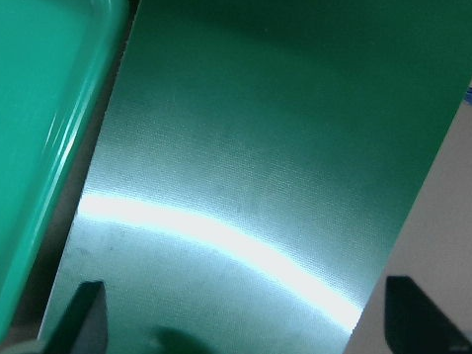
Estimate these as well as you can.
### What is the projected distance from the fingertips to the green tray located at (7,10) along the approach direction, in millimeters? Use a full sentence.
Only counting the approach direction, the green tray located at (7,10) is forward of the fingertip plane by 101 millimeters.

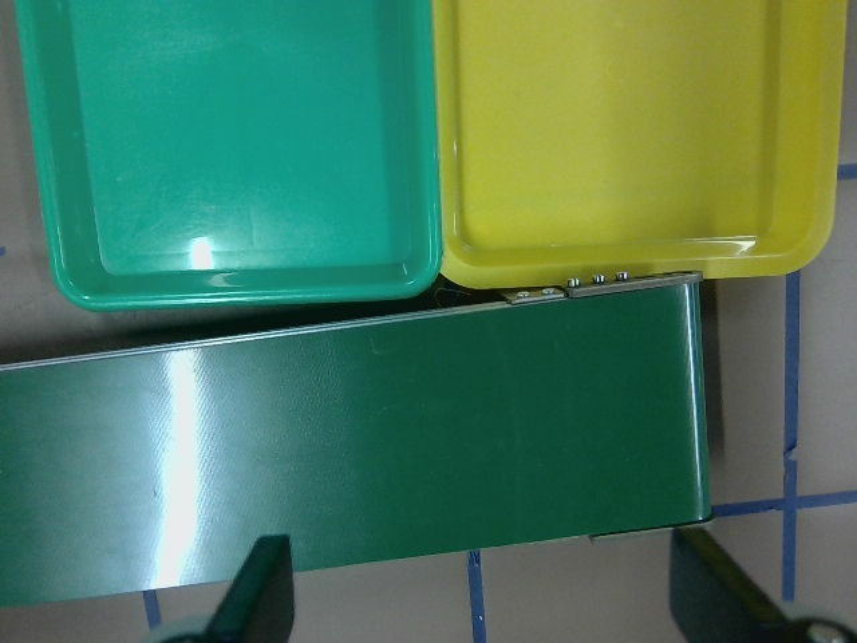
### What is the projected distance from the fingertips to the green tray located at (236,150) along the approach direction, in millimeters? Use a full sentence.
Only counting the approach direction, the green tray located at (236,150) is forward of the fingertip plane by 265 millimeters.

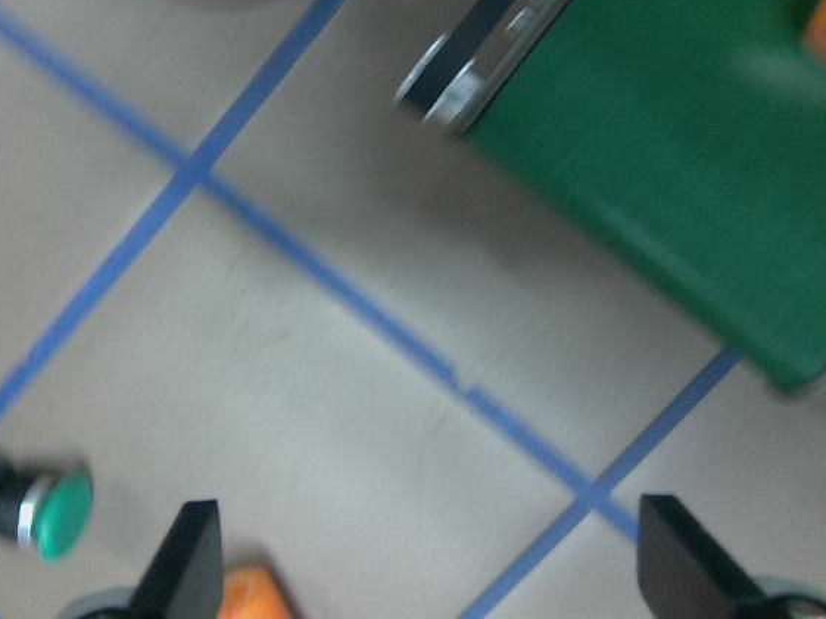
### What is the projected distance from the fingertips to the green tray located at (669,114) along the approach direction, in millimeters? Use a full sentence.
Only counting the approach direction, the green tray located at (669,114) is forward of the fingertip plane by 79 millimeters.

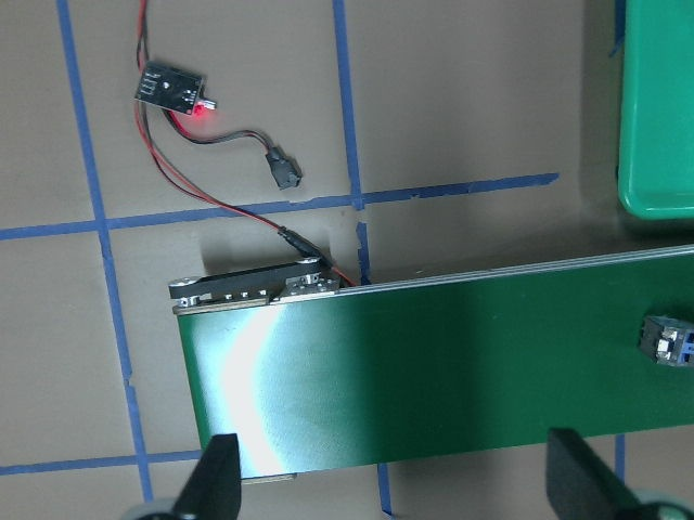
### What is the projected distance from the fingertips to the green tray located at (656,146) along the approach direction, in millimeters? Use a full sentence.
Only counting the approach direction, the green tray located at (656,146) is forward of the fingertip plane by 313 millimeters.

